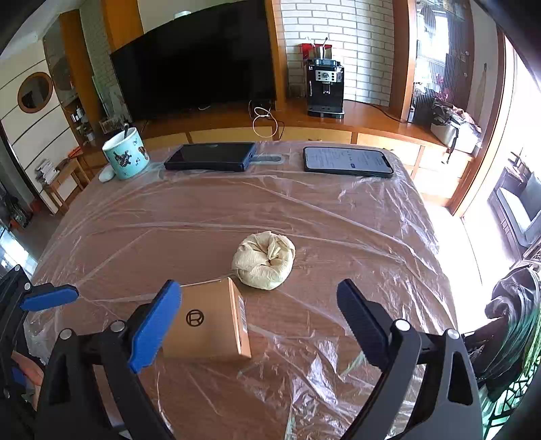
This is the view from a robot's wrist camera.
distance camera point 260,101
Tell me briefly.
It's about 120 cm away.

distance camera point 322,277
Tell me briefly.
It's about 19 cm away.

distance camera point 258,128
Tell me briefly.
It's about 112 cm away.

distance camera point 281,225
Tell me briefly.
It's about 24 cm away.

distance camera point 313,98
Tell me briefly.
It's about 104 cm away.

